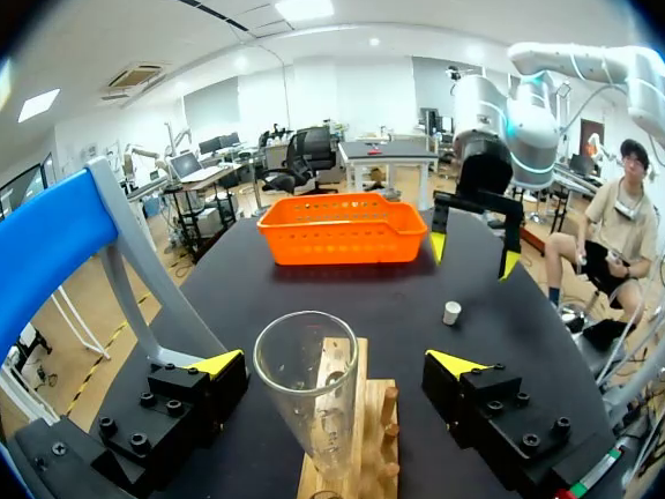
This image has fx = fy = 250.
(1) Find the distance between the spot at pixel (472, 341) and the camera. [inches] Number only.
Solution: 10.4
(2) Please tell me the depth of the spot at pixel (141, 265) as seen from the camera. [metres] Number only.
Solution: 0.156
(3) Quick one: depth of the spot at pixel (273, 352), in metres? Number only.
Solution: 0.097
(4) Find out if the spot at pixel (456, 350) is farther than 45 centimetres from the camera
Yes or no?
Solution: no
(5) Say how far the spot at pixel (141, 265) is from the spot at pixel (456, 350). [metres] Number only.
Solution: 0.346
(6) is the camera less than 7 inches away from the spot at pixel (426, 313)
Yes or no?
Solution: no
